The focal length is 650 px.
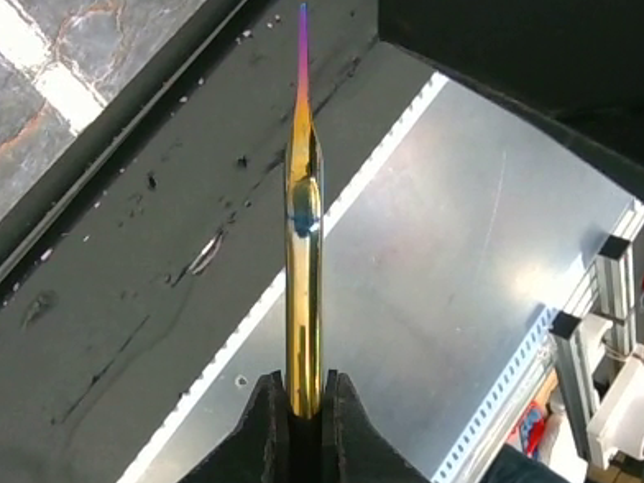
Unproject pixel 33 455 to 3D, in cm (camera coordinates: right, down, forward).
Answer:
(-13.3, 9.8, 28.5)

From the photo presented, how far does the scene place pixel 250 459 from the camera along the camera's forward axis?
0.296ft

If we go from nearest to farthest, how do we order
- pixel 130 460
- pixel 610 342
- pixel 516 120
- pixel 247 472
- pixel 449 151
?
pixel 247 472, pixel 130 460, pixel 449 151, pixel 516 120, pixel 610 342

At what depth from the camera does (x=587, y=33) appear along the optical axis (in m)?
0.120

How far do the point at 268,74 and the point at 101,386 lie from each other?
0.172 m

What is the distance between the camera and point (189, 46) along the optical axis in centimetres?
29.0

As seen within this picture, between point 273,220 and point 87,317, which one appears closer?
point 87,317

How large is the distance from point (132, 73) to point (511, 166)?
13.57 inches

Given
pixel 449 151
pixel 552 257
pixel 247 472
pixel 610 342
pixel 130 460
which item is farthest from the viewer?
pixel 610 342

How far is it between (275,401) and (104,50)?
19.2cm

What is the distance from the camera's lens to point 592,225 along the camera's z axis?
69.9cm

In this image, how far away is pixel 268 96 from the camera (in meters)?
0.326

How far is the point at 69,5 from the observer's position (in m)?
0.246

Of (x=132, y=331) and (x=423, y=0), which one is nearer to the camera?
(x=423, y=0)

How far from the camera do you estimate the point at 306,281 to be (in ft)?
0.381

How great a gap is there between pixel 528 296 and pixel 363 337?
0.254m

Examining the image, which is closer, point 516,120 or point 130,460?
point 130,460

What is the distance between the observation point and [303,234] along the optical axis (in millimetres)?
116

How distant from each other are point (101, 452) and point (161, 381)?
0.046 metres

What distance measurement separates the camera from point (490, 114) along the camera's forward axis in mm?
478

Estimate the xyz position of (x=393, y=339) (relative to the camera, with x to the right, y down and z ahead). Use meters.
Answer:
(0.053, 0.074, 0.479)

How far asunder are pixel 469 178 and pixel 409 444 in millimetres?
238

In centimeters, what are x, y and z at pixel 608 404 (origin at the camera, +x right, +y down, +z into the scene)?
(40.0, 22.8, 87.9)
